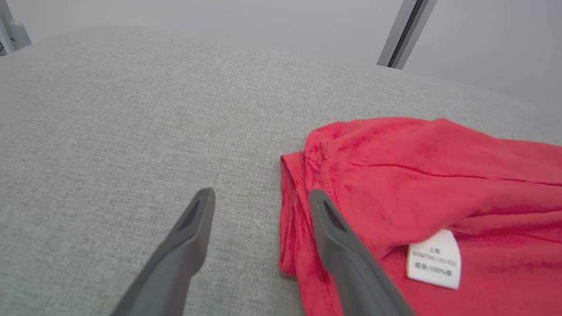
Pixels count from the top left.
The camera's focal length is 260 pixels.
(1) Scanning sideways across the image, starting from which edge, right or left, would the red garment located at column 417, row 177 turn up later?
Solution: left
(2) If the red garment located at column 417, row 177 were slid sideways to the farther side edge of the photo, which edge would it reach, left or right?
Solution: left
